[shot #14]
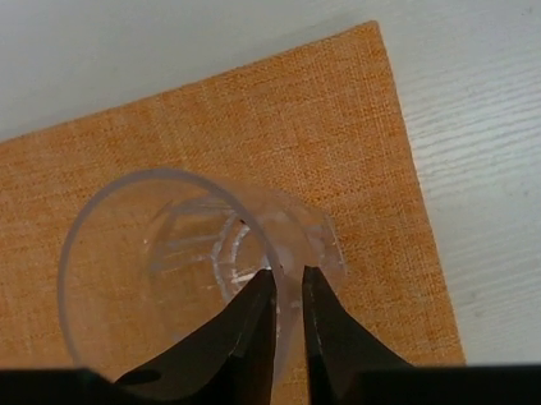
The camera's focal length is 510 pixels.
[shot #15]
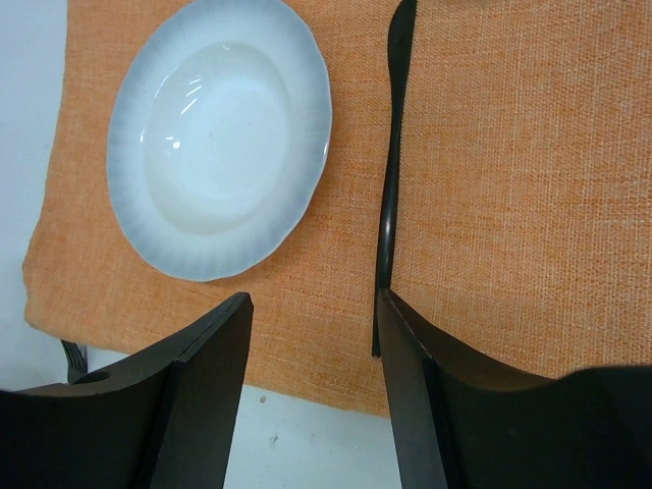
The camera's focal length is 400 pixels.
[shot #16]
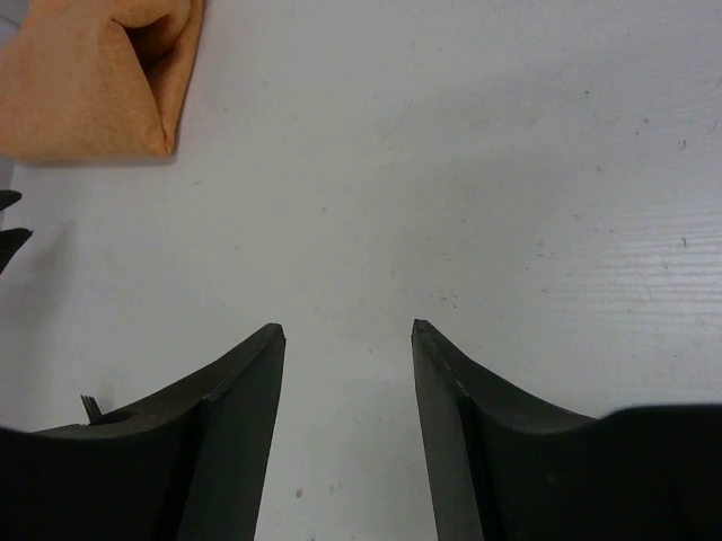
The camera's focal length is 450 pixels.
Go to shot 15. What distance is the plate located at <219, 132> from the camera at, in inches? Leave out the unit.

11.0

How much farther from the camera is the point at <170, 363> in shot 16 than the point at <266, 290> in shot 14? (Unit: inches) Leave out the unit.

8.5

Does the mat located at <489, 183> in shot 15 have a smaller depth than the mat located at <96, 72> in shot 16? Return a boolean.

True

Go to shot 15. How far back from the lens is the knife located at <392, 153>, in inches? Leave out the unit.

9.1

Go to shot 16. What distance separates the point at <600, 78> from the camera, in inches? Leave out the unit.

8.3

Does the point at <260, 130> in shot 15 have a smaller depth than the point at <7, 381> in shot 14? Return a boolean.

False

